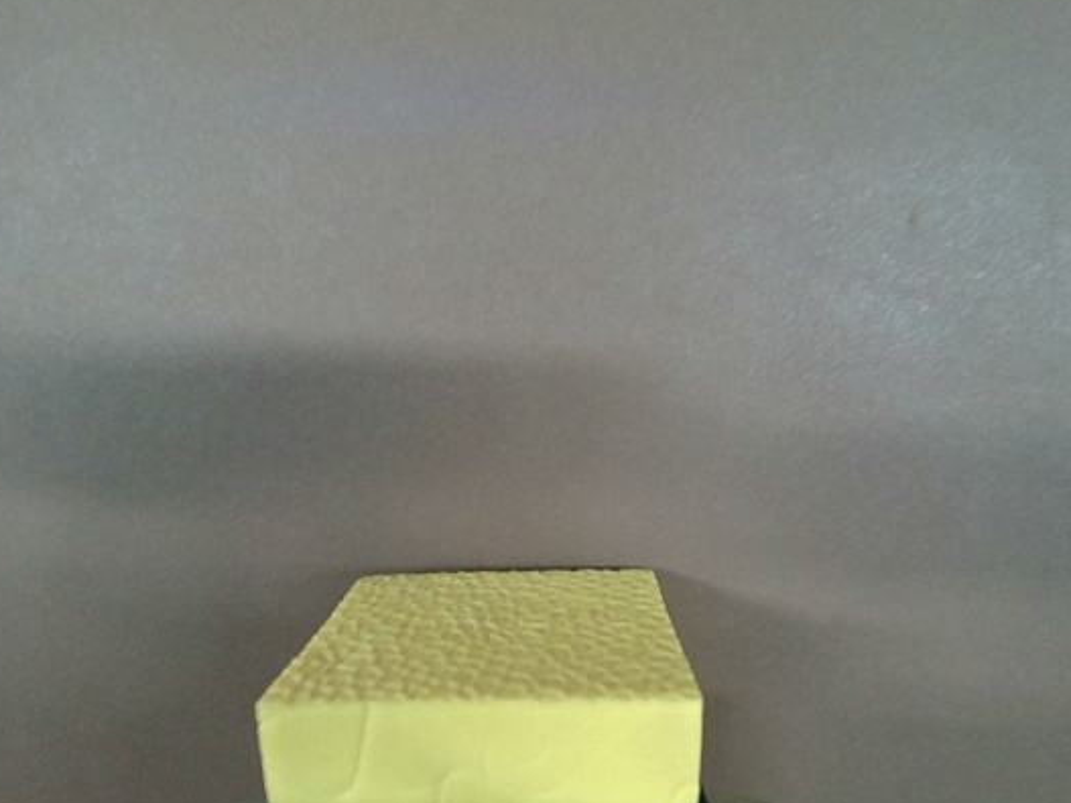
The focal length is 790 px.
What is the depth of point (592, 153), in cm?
15.3
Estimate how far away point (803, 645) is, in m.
0.165
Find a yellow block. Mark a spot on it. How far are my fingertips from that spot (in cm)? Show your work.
Where the fingertips would meet: pixel (507, 747), depth ≈ 16.4 cm
Yellow block: pixel (480, 740), depth ≈ 10.4 cm
Forward = object depth - fingertip depth = 10.4 - 16.4 = -6.0 cm
Right of the fingertips ≈ 0.0 cm
Down from the fingertips ≈ -2.3 cm
Straight-line distance = sqrt(forward^2 + right^2 + down^2) = sqrt((-6.0)^2 + 0.0^2 + (-2.3)^2) = 6.4 cm
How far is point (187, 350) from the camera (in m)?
0.162
